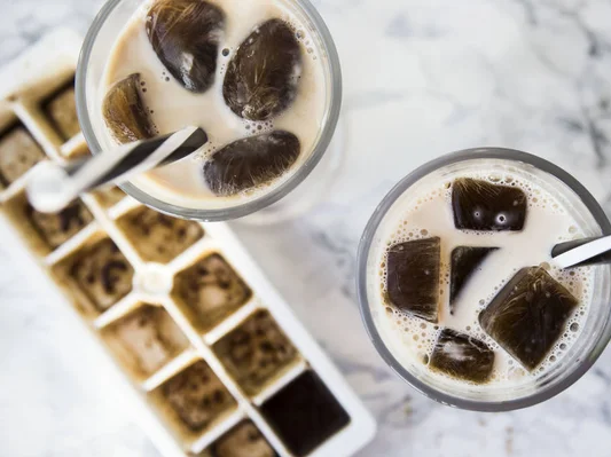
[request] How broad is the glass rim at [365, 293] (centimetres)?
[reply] 8.5 cm.
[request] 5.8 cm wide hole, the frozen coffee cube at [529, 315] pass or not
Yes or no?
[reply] Yes.
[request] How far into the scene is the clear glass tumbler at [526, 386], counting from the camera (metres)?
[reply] 0.354 m.
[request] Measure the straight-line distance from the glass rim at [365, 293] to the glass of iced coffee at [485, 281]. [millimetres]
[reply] 40 mm.
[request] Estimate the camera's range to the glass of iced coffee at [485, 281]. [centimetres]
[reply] 35.1 cm.
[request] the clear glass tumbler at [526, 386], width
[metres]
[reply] 0.085 m.
